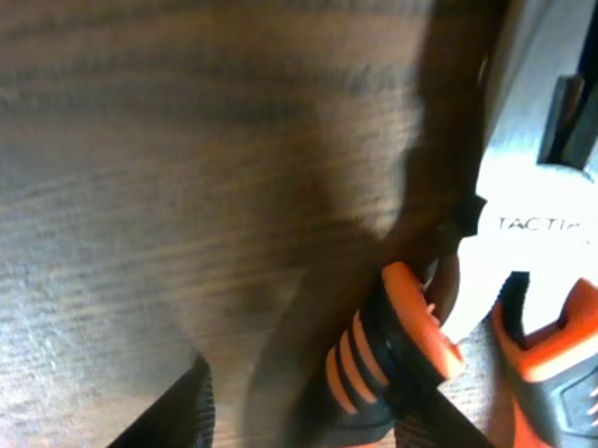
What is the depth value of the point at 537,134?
61 millimetres.
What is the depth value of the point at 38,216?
78 millimetres.
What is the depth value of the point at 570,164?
63 millimetres.
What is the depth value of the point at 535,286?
71 millimetres.
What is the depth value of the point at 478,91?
66 millimetres.
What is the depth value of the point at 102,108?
69 millimetres.
